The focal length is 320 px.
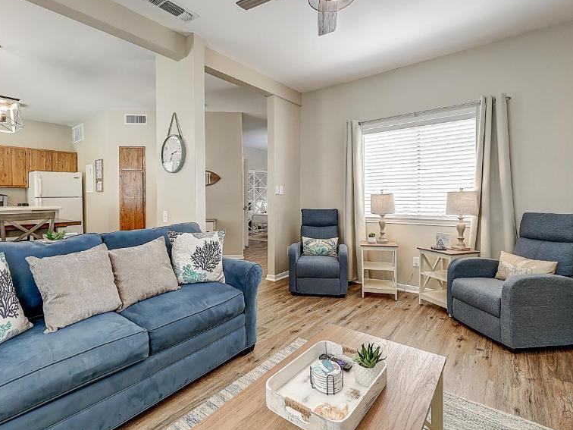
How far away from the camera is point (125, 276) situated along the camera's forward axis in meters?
2.06

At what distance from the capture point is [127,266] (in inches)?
82.4

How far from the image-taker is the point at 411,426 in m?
1.11

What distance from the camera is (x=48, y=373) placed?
1368 millimetres

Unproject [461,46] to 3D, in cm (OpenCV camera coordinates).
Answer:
(187, -181, 338)

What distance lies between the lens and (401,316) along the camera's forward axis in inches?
129

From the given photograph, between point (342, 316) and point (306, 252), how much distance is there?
1.12m

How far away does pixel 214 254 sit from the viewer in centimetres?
256

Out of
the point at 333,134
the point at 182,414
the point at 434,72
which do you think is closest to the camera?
the point at 182,414

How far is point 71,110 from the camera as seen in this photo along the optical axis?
219 inches

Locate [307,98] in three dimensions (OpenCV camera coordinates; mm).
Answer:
(307, -1792, 4781)

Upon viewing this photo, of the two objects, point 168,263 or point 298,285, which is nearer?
point 168,263

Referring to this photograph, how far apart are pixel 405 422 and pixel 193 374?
1367 mm

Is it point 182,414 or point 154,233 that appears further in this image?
point 154,233

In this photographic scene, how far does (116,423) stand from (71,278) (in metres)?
0.80

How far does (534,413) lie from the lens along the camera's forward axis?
73.3 inches

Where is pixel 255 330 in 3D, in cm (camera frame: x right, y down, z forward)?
(-25, 88, 247)

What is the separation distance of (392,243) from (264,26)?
2790 millimetres

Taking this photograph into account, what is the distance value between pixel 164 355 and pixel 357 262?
9.81 ft

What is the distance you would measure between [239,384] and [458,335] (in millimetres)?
1949

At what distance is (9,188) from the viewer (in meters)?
5.88

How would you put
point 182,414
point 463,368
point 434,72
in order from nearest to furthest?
point 182,414 < point 463,368 < point 434,72
